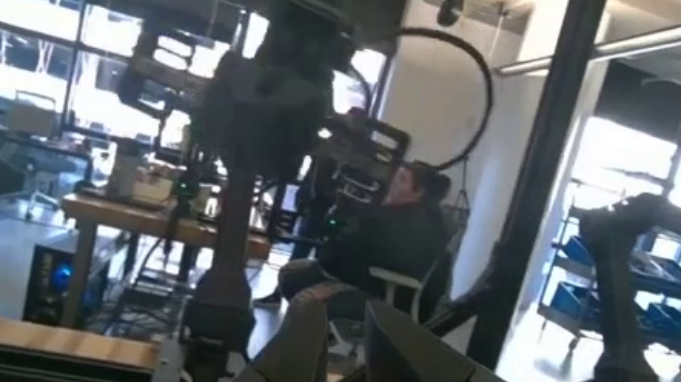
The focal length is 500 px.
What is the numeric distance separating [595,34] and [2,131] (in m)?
4.323

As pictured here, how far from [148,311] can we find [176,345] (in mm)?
2215

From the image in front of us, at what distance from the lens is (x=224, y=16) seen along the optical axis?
444.1 cm

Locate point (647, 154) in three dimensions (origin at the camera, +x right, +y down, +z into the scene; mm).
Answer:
(2989, -342, 5083)

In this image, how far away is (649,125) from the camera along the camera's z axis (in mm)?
5074

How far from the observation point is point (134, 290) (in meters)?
2.806

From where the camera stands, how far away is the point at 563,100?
0.657 meters

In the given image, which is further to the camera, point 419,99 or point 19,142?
point 419,99

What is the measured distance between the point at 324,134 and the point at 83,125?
4405 mm

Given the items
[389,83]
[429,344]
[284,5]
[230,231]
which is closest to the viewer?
[429,344]

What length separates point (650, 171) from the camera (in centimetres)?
508.9

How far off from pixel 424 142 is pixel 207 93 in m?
4.470

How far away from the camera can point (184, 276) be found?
305.0cm

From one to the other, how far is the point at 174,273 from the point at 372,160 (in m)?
2.992

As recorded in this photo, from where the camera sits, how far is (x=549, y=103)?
660 mm

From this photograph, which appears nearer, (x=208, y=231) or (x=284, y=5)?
(x=284, y=5)

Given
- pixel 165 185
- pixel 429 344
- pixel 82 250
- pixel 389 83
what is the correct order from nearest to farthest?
1. pixel 429 344
2. pixel 82 250
3. pixel 165 185
4. pixel 389 83

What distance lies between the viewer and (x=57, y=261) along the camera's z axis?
7.525ft

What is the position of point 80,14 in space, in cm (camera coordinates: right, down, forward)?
(-217.2, -147.3, 412.0)

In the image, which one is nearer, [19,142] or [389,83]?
[19,142]

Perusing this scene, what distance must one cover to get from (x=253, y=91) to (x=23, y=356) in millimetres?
529

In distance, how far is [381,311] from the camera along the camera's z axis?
0.098m

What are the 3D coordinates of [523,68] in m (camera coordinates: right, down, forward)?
(1.560, -1.044, 4.482)
